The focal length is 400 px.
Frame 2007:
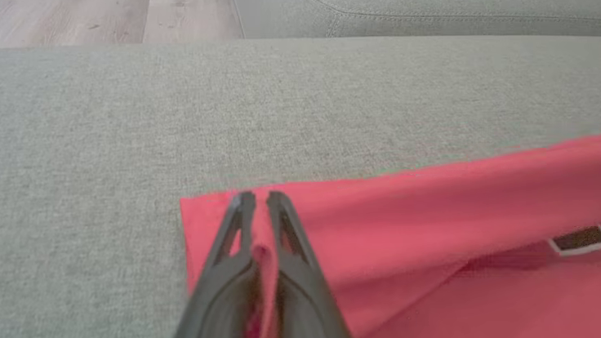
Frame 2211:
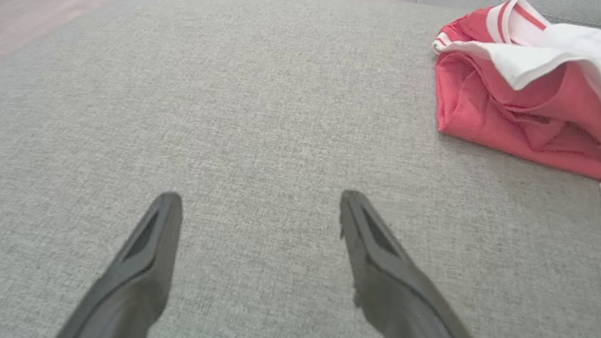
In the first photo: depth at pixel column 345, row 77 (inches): 10.5
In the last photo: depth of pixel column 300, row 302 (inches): 6.0
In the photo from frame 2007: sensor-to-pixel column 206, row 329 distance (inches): 2.5
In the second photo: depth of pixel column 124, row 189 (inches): 7.1
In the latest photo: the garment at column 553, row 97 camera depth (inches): 7.6
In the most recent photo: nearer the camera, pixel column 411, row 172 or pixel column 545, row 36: pixel column 411, row 172
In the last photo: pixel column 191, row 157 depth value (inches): 7.8
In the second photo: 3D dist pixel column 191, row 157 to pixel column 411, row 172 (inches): 4.3
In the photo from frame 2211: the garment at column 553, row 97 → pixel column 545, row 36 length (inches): 2.7
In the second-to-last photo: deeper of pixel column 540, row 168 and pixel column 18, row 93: pixel column 18, row 93
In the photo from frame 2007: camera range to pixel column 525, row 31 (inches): 21.7
